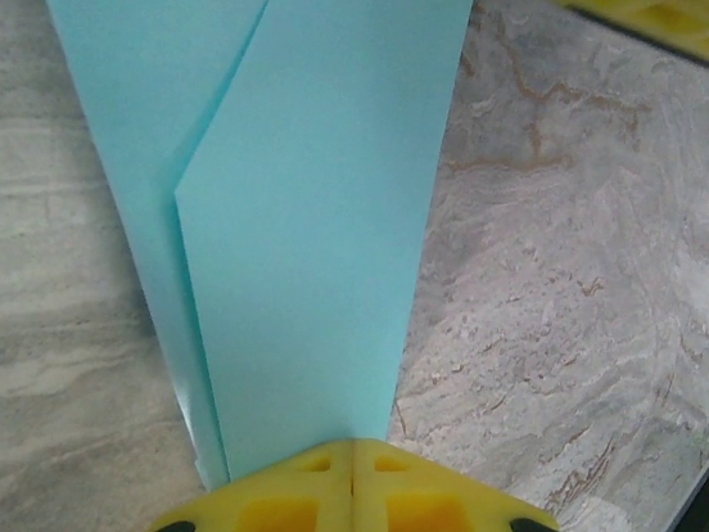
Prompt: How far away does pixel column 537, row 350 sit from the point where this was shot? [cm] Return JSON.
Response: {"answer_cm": 13.3}

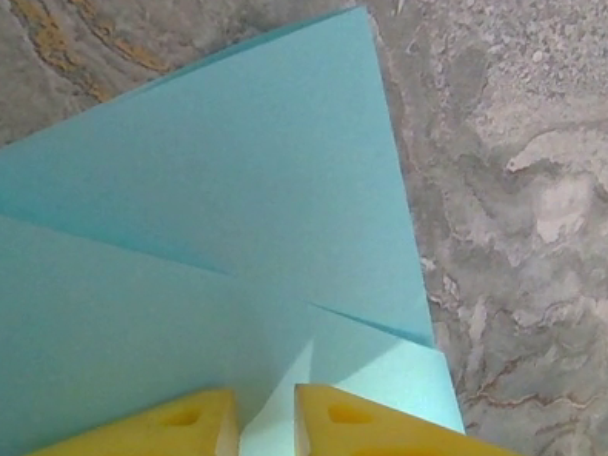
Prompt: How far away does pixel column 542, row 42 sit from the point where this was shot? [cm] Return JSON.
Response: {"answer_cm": 12.9}

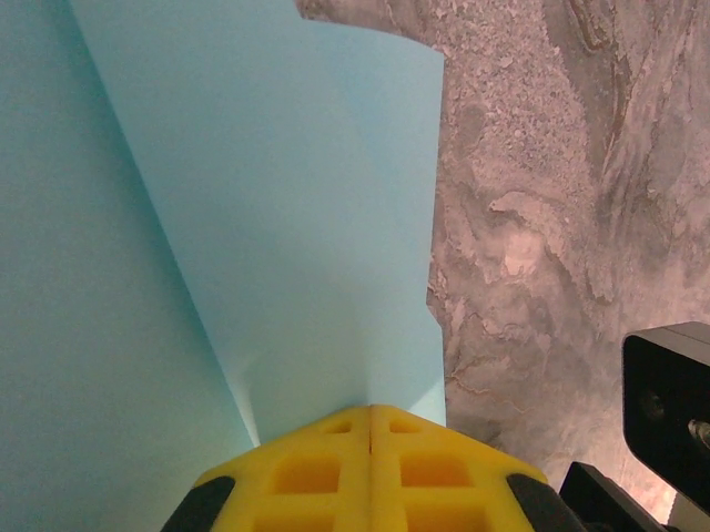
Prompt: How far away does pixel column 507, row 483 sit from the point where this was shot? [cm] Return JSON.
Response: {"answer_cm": 6.0}

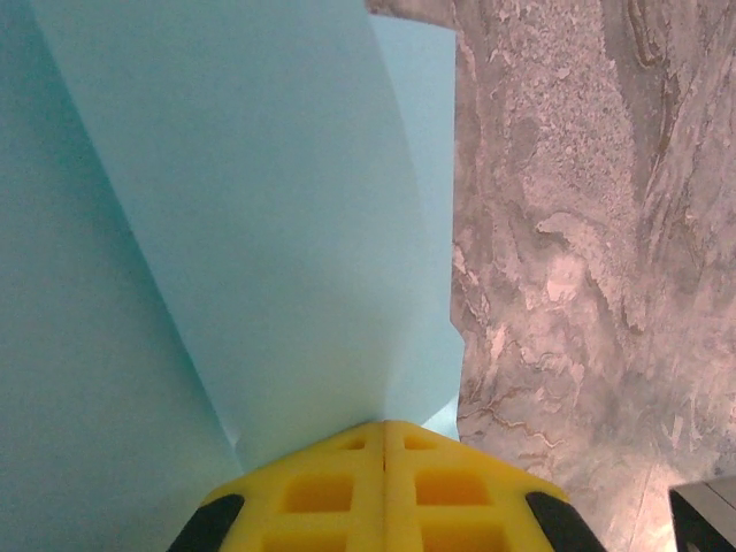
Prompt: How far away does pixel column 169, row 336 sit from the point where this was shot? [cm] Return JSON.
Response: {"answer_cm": 6.1}

